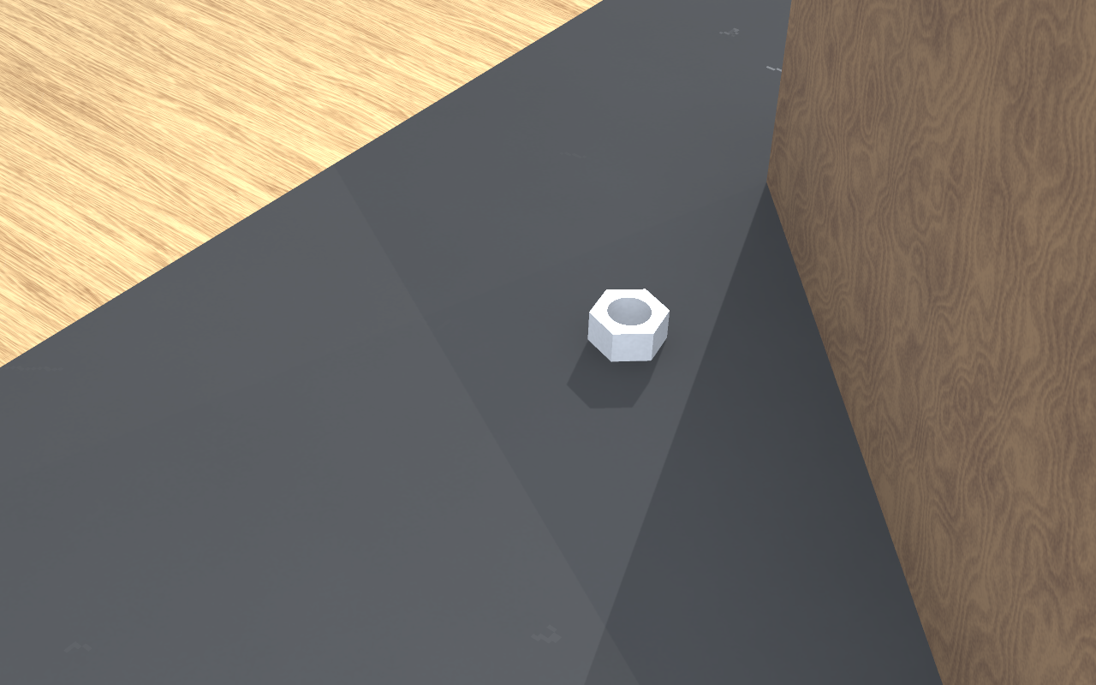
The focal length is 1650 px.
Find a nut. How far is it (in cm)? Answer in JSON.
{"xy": [628, 324], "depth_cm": 31.0}
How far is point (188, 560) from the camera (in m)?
0.262
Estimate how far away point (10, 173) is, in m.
1.769
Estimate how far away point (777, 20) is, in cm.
40.0
